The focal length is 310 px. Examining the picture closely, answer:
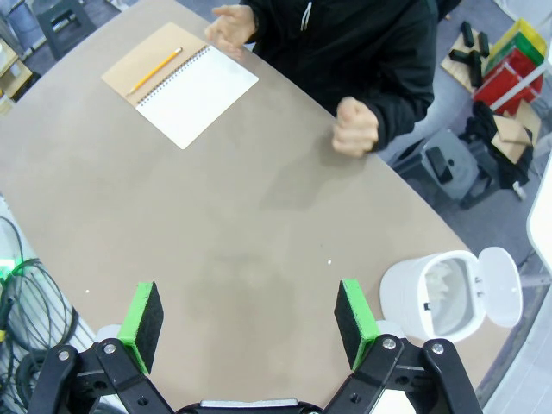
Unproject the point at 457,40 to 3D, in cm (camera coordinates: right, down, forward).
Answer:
(139.0, -133.7, 186.7)

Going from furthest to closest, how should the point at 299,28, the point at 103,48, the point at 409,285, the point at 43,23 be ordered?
the point at 43,23, the point at 103,48, the point at 299,28, the point at 409,285

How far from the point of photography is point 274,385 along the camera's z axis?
18.52 inches

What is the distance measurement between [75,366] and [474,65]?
8.014ft

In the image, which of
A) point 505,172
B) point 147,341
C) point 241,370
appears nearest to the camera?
point 147,341

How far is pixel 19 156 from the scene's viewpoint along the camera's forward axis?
50.6cm

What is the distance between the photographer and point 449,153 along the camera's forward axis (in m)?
1.146

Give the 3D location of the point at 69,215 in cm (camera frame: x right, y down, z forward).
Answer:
(-38.6, 0.1, 49.5)

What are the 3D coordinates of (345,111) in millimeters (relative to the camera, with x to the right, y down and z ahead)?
(101, -151, 438)

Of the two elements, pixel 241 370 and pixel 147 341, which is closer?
pixel 147 341

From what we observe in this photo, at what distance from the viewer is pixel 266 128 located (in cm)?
56.5

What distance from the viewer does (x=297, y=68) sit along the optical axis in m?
0.610

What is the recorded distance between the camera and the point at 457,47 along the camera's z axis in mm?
1832

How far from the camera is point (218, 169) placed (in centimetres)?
54.0

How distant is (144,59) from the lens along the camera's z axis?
1.892 ft

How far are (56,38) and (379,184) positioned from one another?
201.7cm

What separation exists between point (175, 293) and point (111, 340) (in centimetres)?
42.3

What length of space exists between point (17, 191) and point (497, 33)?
135.44 inches

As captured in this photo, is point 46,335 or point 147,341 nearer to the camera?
point 147,341

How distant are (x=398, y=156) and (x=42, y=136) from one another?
1516 millimetres

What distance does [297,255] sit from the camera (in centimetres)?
52.1

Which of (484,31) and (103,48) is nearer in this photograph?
(103,48)

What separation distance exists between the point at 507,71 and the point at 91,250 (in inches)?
82.30
